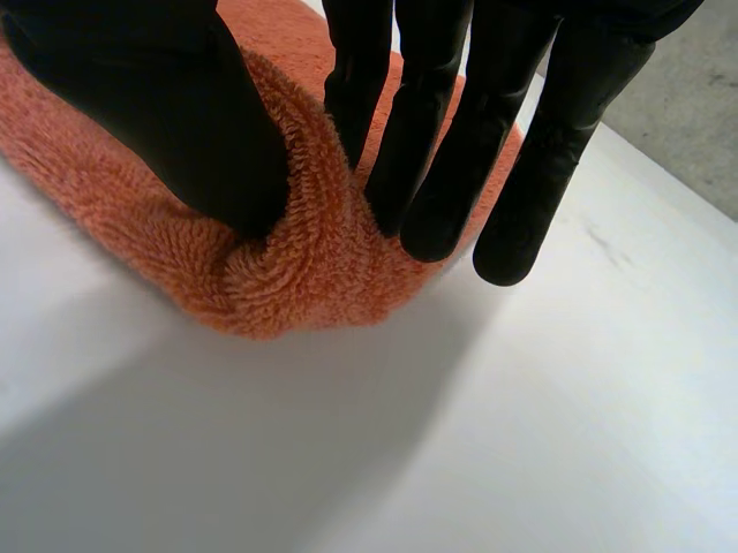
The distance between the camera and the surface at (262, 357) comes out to 131 millimetres.
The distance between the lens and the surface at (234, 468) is 110 millimetres.
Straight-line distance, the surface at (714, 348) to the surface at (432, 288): 196 millimetres.
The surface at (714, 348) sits 260 millimetres from the camera.
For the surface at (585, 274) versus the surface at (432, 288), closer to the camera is the surface at (432, 288).
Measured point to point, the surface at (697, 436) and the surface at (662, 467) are 38 millimetres apart.
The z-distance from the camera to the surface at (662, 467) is 173 millimetres.
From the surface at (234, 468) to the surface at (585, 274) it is 211 millimetres.
